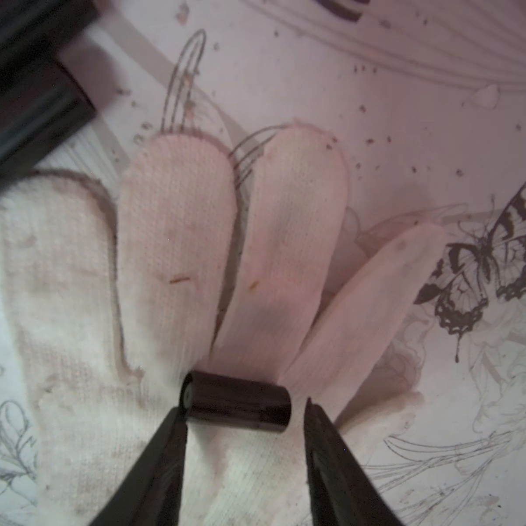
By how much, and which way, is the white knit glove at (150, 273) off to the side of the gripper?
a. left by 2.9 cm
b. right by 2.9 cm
a. left by 2.9 cm
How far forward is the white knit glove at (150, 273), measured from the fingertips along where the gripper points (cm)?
1.4 cm.
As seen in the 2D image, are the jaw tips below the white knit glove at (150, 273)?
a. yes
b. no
a. yes
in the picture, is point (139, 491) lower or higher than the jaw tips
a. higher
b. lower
b. lower
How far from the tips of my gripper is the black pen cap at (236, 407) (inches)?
0.5 in.
